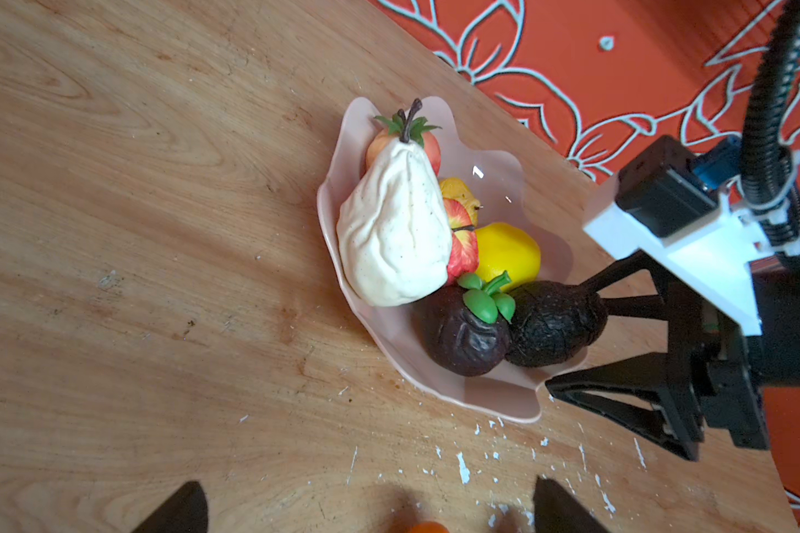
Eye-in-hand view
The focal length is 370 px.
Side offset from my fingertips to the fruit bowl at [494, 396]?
It's 8.6 centimeters right.
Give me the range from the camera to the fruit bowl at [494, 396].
24.7 centimeters from the camera.
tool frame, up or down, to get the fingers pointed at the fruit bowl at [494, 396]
It's down in the gripper's frame.
